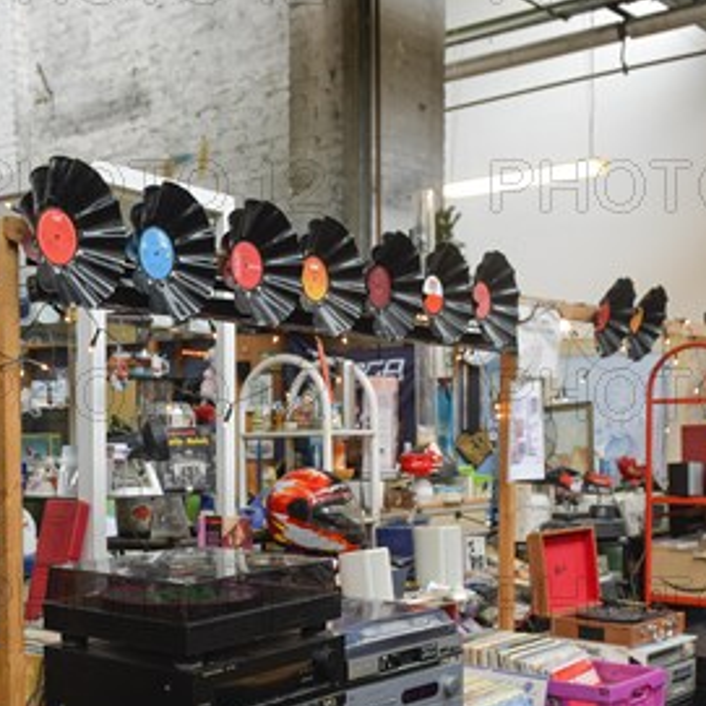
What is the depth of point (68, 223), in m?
1.945
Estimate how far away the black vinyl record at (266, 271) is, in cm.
238.3
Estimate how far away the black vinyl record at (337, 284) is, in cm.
258.2
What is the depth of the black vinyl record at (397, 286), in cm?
279.7
